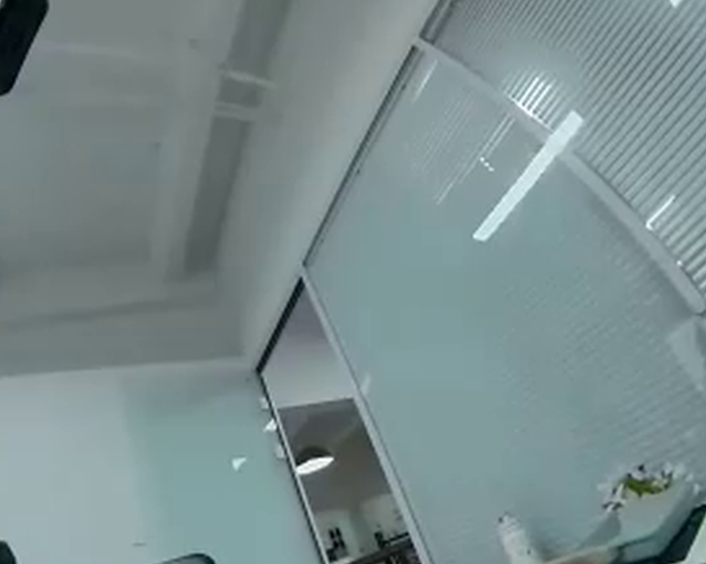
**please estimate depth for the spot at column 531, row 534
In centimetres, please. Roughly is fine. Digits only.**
90

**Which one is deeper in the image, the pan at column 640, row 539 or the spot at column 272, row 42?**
spot at column 272, row 42

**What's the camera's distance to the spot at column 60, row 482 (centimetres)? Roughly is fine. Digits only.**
153

